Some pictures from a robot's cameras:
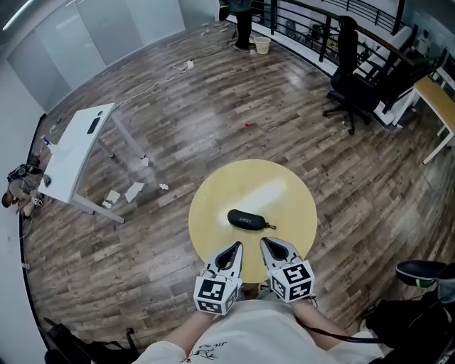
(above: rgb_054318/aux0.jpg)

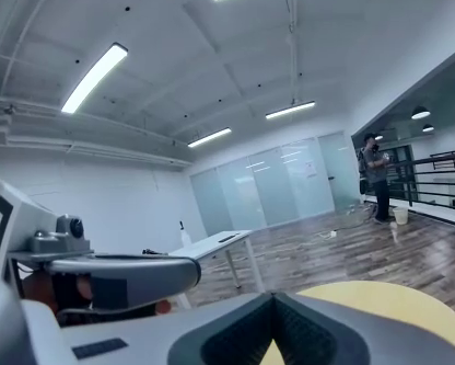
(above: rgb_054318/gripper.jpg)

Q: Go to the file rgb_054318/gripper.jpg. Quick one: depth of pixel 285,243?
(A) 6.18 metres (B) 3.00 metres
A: (B)
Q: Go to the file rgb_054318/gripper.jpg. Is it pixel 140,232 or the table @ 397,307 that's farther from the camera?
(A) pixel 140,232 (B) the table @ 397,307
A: (A)
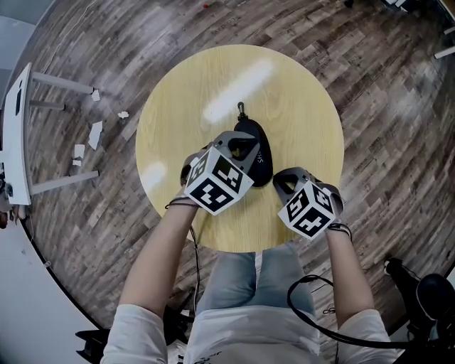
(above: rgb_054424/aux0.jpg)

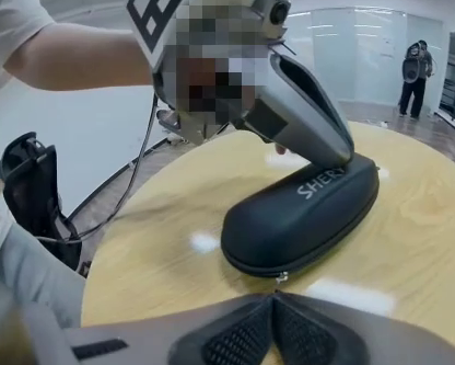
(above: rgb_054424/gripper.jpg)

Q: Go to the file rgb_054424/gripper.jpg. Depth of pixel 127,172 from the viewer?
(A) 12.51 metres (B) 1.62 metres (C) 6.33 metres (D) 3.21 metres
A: (D)
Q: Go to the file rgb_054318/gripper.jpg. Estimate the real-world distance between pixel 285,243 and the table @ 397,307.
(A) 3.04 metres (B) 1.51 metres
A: (A)
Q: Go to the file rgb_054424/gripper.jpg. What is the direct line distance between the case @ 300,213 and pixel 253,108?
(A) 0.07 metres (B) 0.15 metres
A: (A)
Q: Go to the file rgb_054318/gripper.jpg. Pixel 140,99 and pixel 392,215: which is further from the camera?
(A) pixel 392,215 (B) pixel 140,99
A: (B)
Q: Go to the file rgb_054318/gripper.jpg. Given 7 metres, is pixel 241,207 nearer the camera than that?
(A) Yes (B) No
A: (A)
